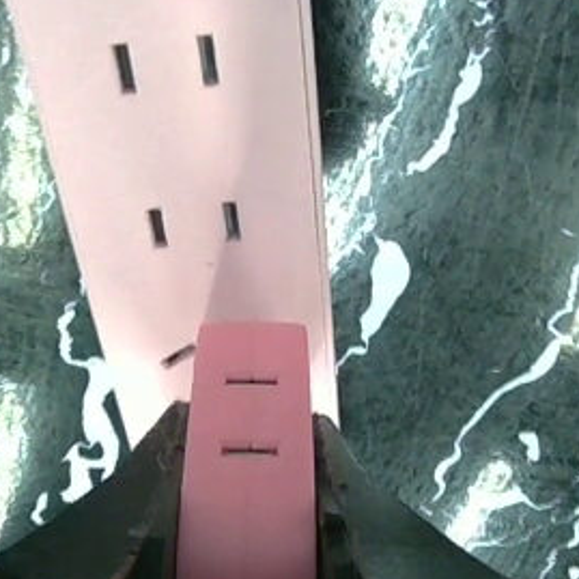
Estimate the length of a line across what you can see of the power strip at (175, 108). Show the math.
Real size ≈ 4.3 cm
Endpoints: (42, 120), (315, 97)
Size in the image = √((315 - 42)² + (120 - 97)²) = 274 px
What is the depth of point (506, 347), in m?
0.194
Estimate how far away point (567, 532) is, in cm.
23.3
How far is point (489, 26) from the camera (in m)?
0.149
